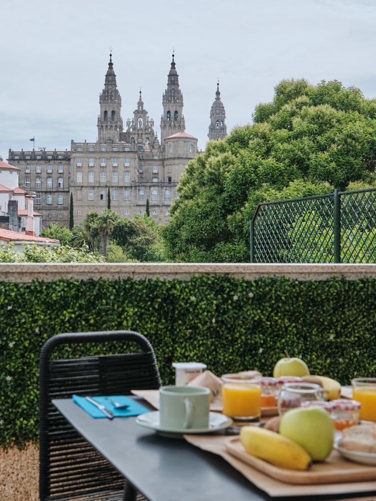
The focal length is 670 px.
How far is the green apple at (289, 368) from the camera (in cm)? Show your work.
Edge pixels: (272, 372), (309, 372)
Real size ≈ 12.5 cm
Size in pixels = 309 - 272 = 37 px
Distance = focal length × real size / size in pixels = 670 × 12.5 / 37 = 226.4 cm
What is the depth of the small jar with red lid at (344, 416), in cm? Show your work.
Edge pixels: (327, 410), (359, 410)
Real size ≈ 8.6 cm
Size in pixels = 359 - 327 = 32 px
Distance = focal length × real size / size in pixels = 670 × 8.6 / 32 = 180.1 cm
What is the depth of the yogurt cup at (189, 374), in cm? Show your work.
Edge pixels: (172, 366), (207, 366)
Real size ≈ 11.8 cm
Size in pixels = 207 - 172 = 35 px
Distance = focal length × real size / size in pixels = 670 × 11.8 / 35 = 225.9 cm
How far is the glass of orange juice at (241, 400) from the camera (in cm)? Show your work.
Edge pixels: (240, 373), (240, 422)
Real size ≈ 14.0 cm
Size in pixels = 422 - 373 = 49 px
Distance = focal length × real size / size in pixels = 670 × 14.0 / 49 = 191.4 cm
